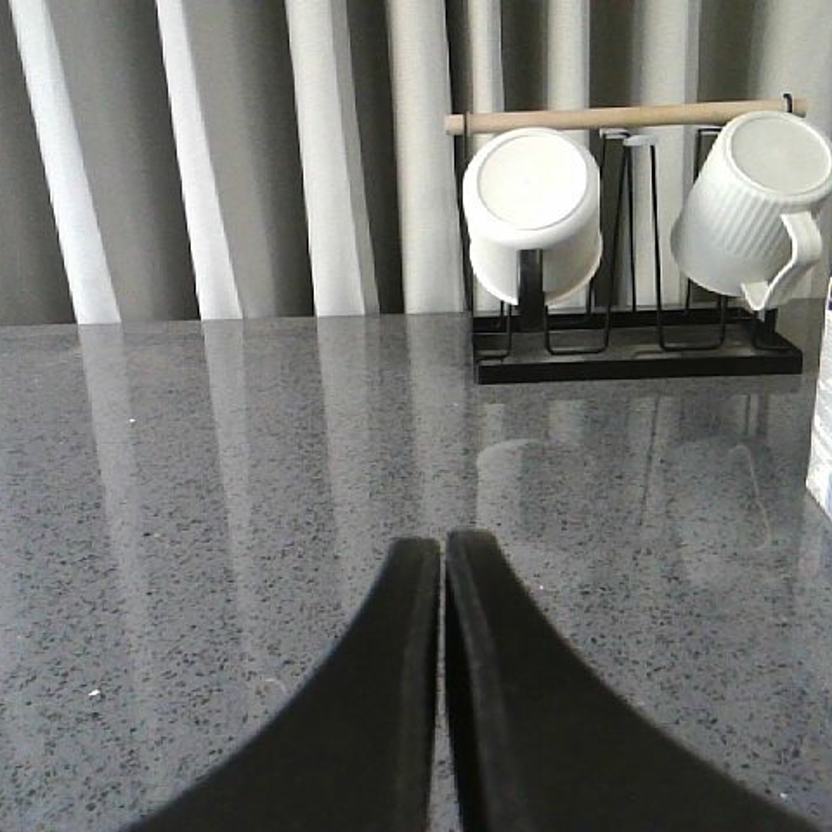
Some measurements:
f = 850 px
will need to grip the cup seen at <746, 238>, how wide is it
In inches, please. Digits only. 3.2
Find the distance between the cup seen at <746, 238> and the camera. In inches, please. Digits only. 20.8
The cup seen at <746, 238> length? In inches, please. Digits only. 4.6
